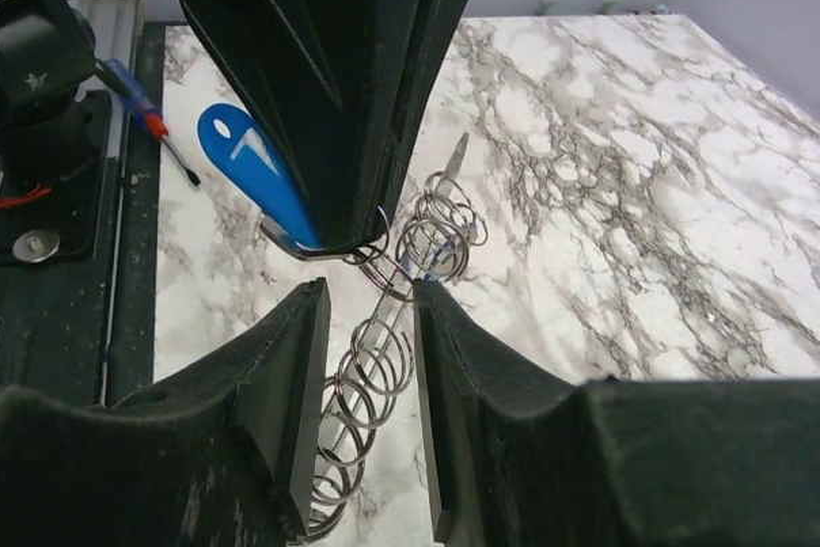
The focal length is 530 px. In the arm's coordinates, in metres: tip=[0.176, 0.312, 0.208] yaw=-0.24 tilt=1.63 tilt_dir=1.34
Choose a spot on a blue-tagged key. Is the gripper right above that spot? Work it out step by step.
Blue-tagged key: at (232, 140)
Going straight down, the gripper lands at: (334, 500)
Offset right in the picture ~ -0.037 m
Offset up in the picture ~ 0.018 m
Picture right, in the arm's axes = (cos(yaw), sin(yaw)) = (cos(-0.24), sin(-0.24)) = (0.971, -0.238)
Picture up, in the arm's axes = (-sin(yaw), cos(yaw)) = (0.238, 0.971)
Move = offset right * picture right + offset up * picture up = -0.037 * (0.971, -0.238) + 0.018 * (0.238, 0.971) = (-0.032, 0.026) m
New position = tip + move = (0.176, 0.312) + (-0.032, 0.026) = (0.144, 0.338) m
Length of the move = sqrt((-0.032)**2 + 0.026**2) = 0.041 m
Lined up (within 0.02 m)? 0.041 >= 0.02, so no
